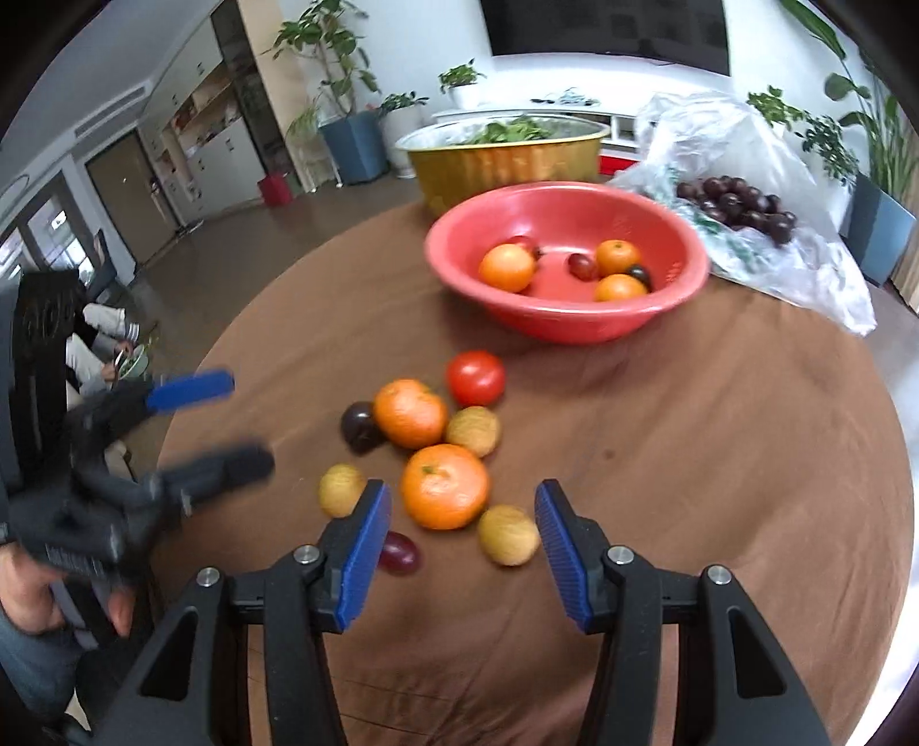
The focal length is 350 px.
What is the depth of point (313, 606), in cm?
6.1
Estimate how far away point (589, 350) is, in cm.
21.4
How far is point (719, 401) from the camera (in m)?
0.173
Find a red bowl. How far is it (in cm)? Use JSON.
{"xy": [566, 216], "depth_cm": 27.1}
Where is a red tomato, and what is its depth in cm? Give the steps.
Location: (474, 374)
Opposite edges: (447, 380), (505, 377)
Span in pixels = √((505 − 447)² + (380 − 377)²) = 58 px
Actual span ≈ 3.1 cm
Distance = focal length × actual span ÷ span in pixels = 350 × 3.1 ÷ 58 = 18.7 cm
